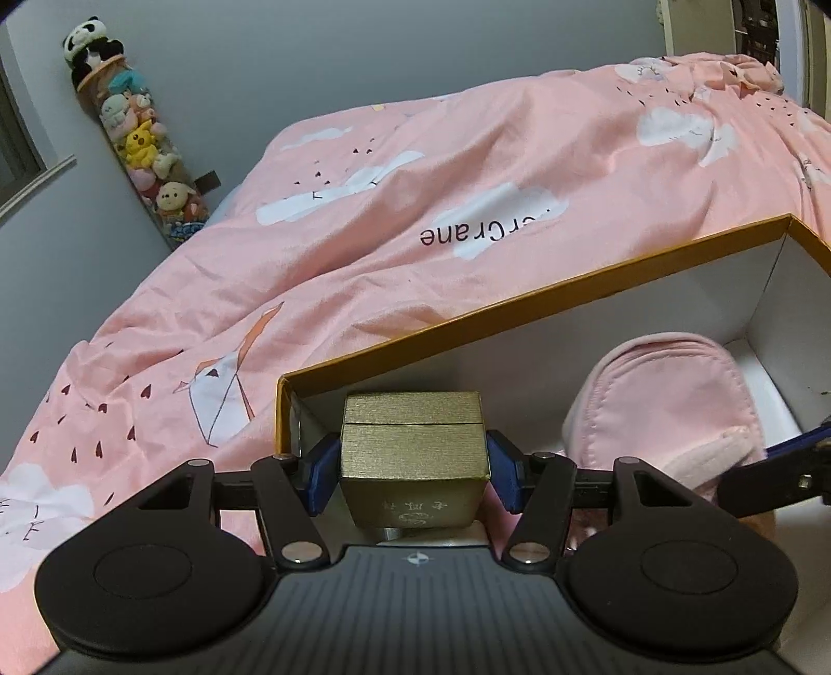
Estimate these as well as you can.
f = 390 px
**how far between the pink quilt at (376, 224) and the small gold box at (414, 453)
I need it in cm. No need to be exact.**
24 cm

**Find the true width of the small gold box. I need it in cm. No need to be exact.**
5 cm

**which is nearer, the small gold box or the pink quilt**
The small gold box

